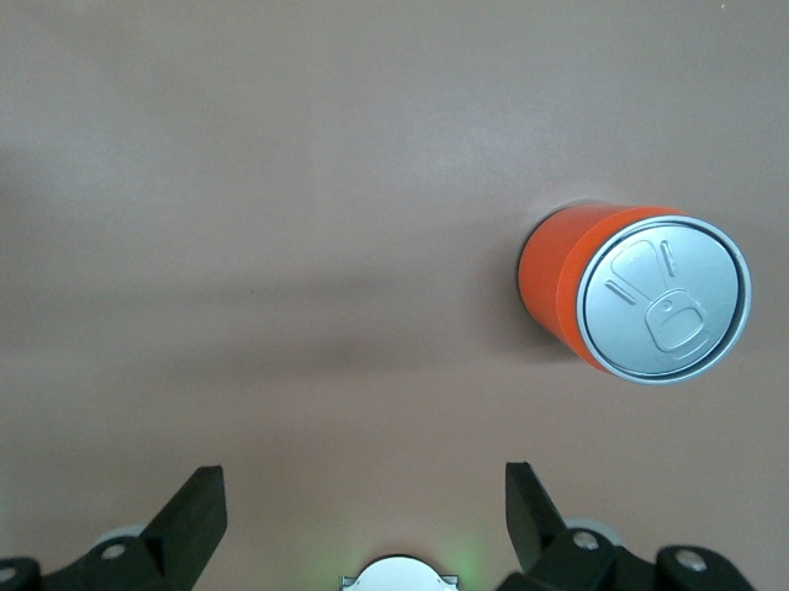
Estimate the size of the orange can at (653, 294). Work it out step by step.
Real size ≈ 24.4 cm
Edges: (524, 249), (743, 326)
Size in pixels = √((743 − 524)² + (326 − 249)²) = 232 px
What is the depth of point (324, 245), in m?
0.644
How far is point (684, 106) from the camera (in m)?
0.600
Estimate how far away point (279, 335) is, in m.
0.671
